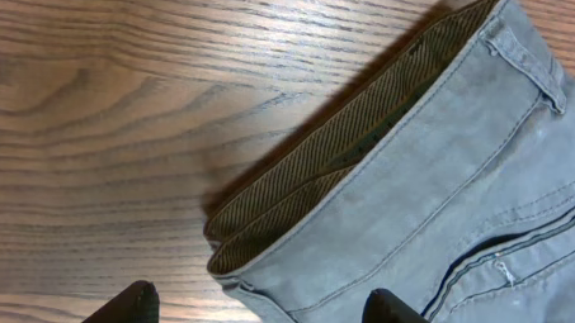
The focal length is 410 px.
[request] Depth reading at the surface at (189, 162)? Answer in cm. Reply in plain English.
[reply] The surface at (189, 162) lies at roughly 20.6 cm from the camera.
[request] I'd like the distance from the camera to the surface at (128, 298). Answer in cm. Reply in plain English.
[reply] The depth at the surface at (128, 298) is 8.1 cm.
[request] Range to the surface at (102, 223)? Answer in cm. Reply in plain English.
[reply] Measured from the camera, the surface at (102, 223) is 20.6 cm away.
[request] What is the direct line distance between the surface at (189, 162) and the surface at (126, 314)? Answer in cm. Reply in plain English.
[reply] As the crow flies, the surface at (189, 162) to the surface at (126, 314) is 13.7 cm.
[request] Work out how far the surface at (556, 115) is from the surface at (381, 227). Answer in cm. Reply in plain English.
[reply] The actual distance between the surface at (556, 115) and the surface at (381, 227) is close to 10.7 cm.
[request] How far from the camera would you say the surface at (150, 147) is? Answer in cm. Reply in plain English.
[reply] In this image, the depth of the surface at (150, 147) is roughly 20.0 cm.
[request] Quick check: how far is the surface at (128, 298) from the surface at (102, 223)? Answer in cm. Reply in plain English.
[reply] Measured point to point, the surface at (128, 298) and the surface at (102, 223) are 14.0 cm apart.
